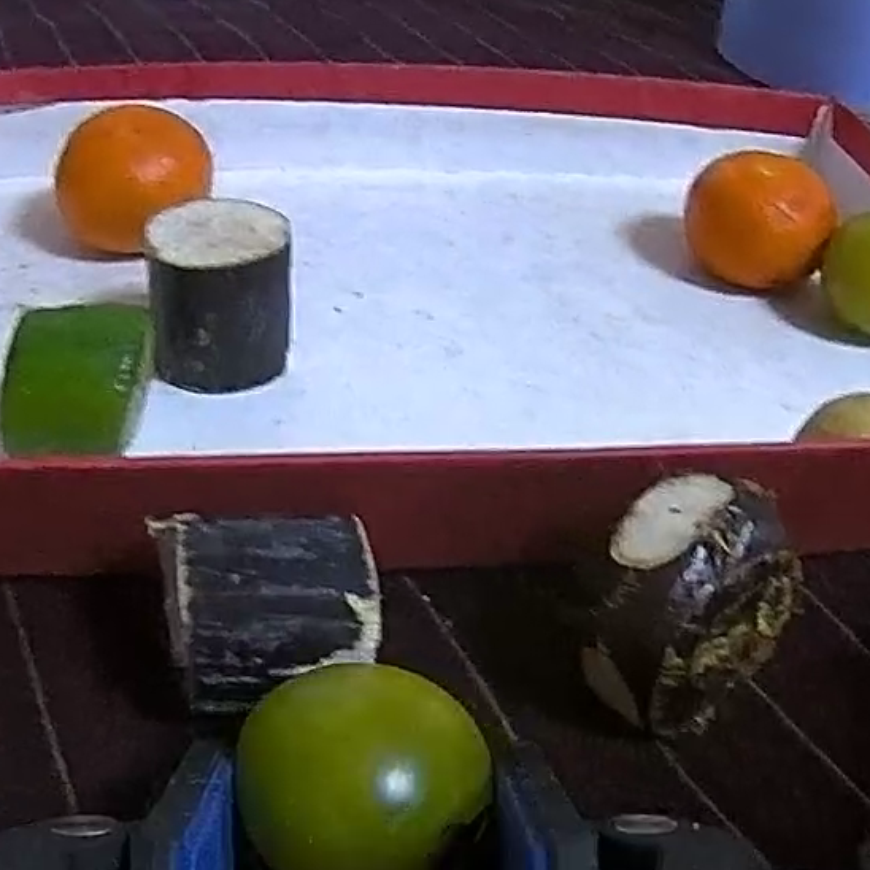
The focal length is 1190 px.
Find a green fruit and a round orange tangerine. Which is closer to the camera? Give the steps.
Green fruit: pixel (359, 764), depth ≈ 13.6 cm
Round orange tangerine: pixel (130, 162), depth ≈ 30.0 cm
Depths: 13.6 < 30.0
Answer: green fruit
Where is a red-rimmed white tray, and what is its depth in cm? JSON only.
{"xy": [510, 335], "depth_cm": 29.1}
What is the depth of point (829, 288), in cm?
29.5
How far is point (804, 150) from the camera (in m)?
0.37
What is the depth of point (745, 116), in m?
0.36
